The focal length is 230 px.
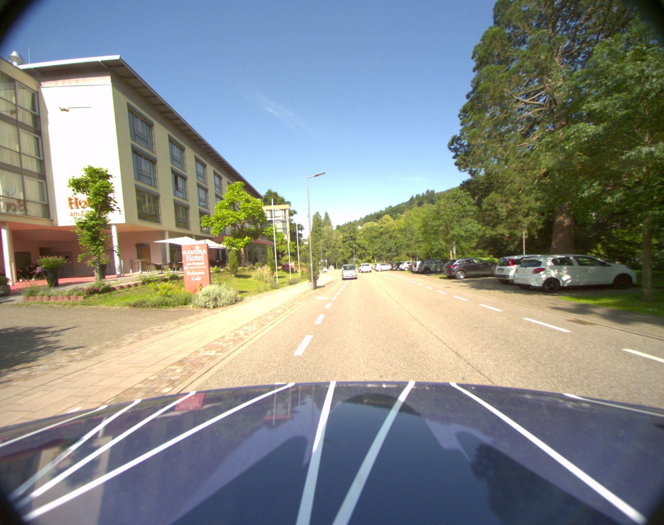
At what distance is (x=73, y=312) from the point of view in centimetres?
827

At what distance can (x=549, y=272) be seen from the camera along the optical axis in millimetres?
9253

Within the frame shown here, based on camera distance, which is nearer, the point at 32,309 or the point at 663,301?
the point at 663,301

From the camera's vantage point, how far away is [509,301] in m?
8.87

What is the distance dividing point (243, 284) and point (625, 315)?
17.6m

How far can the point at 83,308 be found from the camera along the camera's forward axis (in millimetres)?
8507

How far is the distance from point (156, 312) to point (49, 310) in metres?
3.97

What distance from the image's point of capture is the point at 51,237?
17458 millimetres

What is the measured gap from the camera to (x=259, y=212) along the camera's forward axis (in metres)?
21.6

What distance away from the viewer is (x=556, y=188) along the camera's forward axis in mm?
7220

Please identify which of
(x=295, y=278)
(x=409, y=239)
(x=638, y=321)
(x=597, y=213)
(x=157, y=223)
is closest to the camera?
(x=638, y=321)

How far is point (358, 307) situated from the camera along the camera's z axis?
346 inches

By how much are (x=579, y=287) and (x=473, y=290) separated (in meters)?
3.82

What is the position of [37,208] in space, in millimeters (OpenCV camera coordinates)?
(-19740, -3744, 15555)

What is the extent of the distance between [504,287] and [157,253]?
25588 mm

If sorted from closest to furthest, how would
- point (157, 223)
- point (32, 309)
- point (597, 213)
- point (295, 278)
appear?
point (597, 213)
point (32, 309)
point (157, 223)
point (295, 278)

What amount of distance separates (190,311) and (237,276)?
31.3 feet

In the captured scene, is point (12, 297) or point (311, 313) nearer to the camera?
point (311, 313)

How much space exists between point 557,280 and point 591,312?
3182 millimetres

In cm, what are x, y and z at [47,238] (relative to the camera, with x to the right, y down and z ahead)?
(-2121, -199, 1731)

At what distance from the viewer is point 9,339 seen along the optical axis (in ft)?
18.1

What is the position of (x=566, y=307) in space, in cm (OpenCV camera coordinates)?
(726, 132, 727)

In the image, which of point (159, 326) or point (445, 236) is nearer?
point (159, 326)
